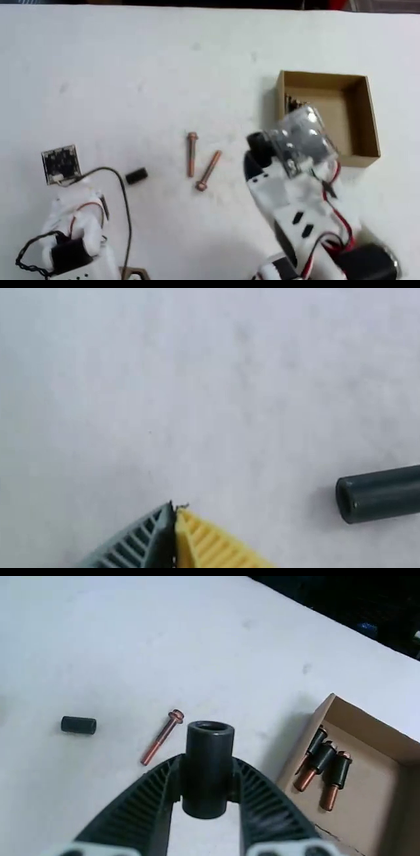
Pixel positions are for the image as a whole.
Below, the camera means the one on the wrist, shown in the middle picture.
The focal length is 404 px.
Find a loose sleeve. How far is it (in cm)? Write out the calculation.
Pixel: (390, 493)
Opposite edges: (385, 470), (393, 517)
Apparent size = sqrt((393 - 385)**2 + (517 - 470)**2) = 48 px
Physical size ~ 1.8 cm
Depth = focal length * physical size / apparent size = 404 * 1.8 / 48 = 15.2 cm
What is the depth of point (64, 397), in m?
0.183
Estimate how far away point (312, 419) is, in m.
0.179
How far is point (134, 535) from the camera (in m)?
0.111
